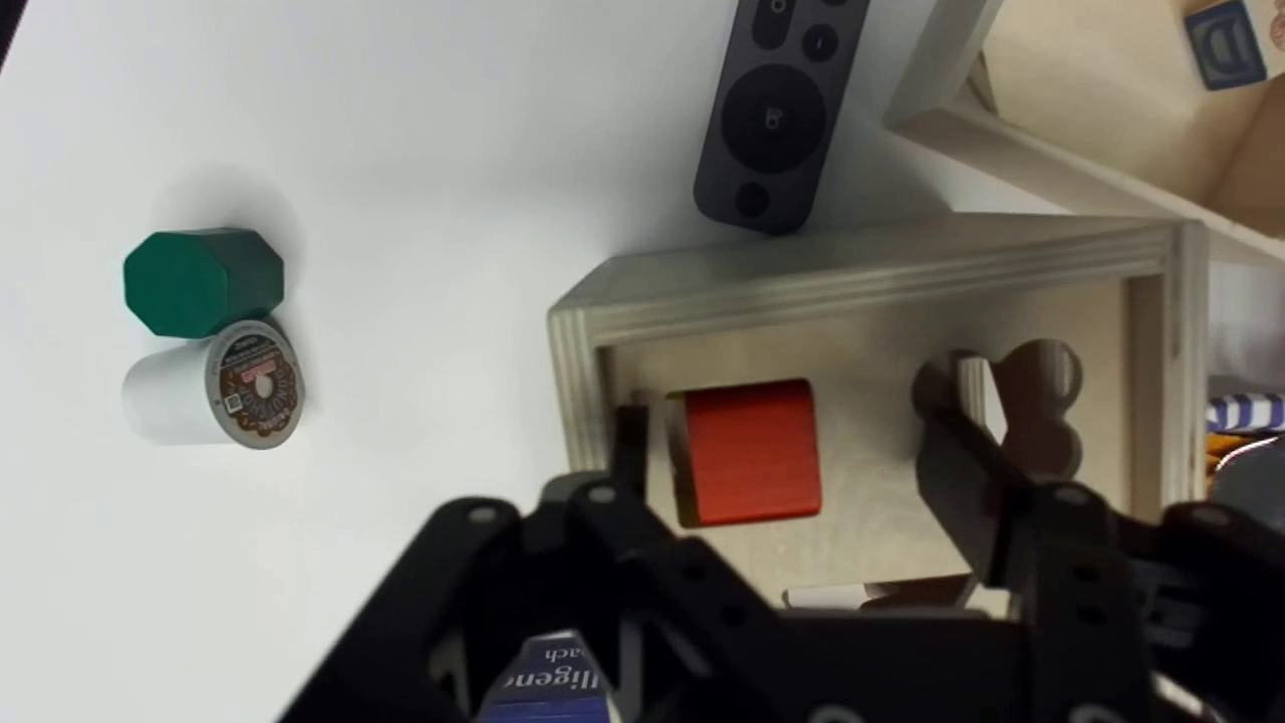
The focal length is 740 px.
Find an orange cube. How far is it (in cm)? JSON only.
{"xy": [754, 453], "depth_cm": 16.8}
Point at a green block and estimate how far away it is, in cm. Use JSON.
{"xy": [205, 282], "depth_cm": 26.0}
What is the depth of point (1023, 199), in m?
0.286
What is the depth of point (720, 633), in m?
0.084
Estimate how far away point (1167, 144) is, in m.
0.279
